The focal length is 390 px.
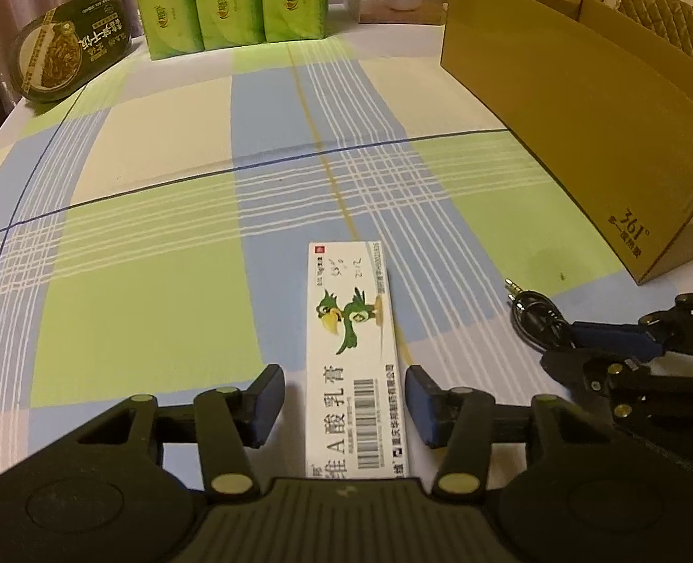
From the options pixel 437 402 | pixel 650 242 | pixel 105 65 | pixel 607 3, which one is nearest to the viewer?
pixel 437 402

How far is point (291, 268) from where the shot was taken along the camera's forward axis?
0.735 ft

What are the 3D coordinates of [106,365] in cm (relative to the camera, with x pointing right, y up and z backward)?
(-13.2, -4.6, -18.1)

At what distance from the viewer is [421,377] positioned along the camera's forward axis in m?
0.13

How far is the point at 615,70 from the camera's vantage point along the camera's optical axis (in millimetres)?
180

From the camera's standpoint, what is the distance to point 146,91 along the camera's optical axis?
36.5 cm

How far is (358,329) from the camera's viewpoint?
16.8 centimetres

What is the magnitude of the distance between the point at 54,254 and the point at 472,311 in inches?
11.33

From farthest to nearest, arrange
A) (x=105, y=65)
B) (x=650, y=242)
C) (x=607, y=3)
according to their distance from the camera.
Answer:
(x=607, y=3) > (x=105, y=65) > (x=650, y=242)

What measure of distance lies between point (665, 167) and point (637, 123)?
3.4 cm

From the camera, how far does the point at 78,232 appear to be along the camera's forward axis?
0.24 m

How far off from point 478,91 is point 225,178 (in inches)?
10.51

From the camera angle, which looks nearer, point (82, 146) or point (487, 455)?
point (487, 455)

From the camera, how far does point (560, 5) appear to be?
1.116 ft

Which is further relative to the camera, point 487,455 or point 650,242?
point 650,242

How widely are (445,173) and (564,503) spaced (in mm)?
264

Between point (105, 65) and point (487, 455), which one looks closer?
point (487, 455)

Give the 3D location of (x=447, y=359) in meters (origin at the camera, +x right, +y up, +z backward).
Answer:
(0.051, -0.039, -0.190)

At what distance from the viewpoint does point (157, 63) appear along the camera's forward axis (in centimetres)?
41.7

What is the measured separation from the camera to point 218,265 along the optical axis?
0.737 feet

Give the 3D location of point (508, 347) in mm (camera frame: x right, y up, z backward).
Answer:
(87, -36, -194)

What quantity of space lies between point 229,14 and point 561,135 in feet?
1.36

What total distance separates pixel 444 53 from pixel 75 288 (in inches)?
17.07
